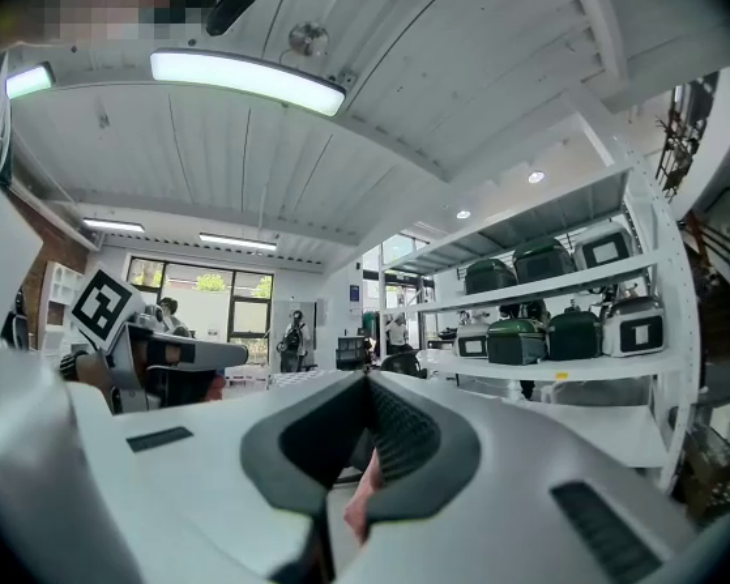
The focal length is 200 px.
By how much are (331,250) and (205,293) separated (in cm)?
302.0

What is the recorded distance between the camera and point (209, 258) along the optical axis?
3692mm

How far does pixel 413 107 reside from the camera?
3.661ft

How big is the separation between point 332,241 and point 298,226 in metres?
0.588

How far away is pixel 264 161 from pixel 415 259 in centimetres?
178.1

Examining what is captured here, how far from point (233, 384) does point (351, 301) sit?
133.94 inches

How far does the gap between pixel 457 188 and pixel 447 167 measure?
0.894ft

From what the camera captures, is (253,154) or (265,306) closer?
(253,154)

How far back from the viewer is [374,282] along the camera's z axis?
591.4 centimetres

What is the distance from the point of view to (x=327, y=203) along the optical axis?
239.7 cm

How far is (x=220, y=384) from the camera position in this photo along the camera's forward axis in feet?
0.600

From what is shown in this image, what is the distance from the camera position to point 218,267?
3917 millimetres

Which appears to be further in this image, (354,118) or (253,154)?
(253,154)

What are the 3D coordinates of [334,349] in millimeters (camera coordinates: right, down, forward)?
(-706, 1355, 4550)

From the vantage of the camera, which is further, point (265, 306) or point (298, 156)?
point (265, 306)

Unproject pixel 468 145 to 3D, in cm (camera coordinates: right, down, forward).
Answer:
(96.1, -135.1, 141.8)

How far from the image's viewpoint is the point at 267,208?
7.954 feet

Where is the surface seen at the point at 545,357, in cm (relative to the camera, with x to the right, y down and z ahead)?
(97.1, 37.5, 82.2)

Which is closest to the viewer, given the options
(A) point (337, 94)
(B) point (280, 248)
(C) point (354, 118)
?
(A) point (337, 94)

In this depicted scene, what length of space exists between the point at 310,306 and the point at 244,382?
2.167 meters

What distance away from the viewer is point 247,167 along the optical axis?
167.0 centimetres

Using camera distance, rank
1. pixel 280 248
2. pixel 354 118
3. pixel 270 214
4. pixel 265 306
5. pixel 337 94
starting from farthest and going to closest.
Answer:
pixel 265 306 > pixel 280 248 > pixel 270 214 > pixel 354 118 > pixel 337 94

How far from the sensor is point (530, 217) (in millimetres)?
867
